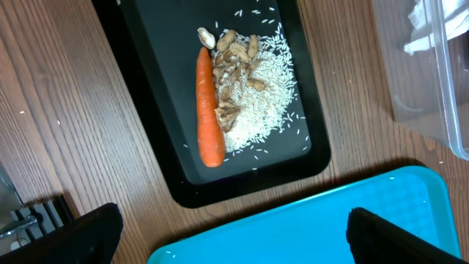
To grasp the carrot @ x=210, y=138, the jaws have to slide left.
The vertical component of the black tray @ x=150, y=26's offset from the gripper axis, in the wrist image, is 62 mm up.
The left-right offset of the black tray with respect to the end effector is 96 mm to the left.
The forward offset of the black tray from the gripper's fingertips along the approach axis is 221 mm.
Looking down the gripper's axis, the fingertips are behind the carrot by 166 mm.
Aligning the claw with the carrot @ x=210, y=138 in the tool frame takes 28 mm to the left and 52 mm down.
